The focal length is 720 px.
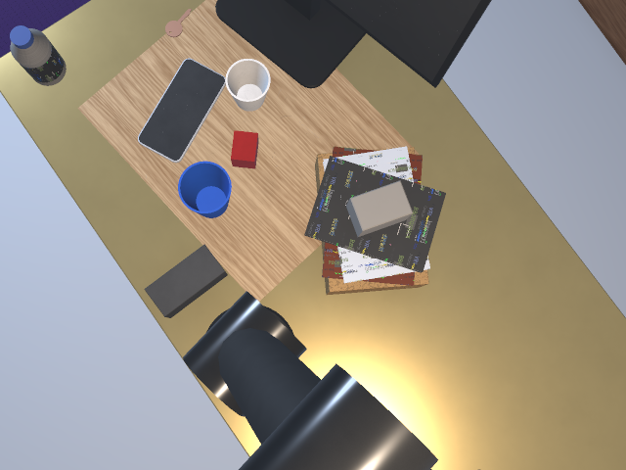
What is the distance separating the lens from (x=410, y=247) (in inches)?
39.89

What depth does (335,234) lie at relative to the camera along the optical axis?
1011 millimetres

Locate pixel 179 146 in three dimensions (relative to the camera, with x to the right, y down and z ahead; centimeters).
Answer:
(-21.0, -13.9, 112.3)

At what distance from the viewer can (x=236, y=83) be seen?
3.682 feet

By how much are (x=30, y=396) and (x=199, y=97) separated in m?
1.023

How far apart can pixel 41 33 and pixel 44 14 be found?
0.508 meters

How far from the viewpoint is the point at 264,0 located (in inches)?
45.80

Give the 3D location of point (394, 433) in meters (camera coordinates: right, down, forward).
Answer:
(0.058, 0.141, 0.511)

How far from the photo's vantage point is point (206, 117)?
3.741 ft

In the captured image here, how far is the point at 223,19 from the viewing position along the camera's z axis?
115.6 cm

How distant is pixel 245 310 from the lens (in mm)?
877

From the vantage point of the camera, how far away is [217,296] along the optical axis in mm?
1100

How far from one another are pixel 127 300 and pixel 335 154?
952 mm

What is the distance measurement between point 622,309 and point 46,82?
1496 mm

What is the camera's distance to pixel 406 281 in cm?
103.3

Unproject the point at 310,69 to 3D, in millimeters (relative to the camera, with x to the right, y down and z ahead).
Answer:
(-4, -266, 1150)

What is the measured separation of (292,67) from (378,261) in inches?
13.99

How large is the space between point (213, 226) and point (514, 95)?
1.141 metres
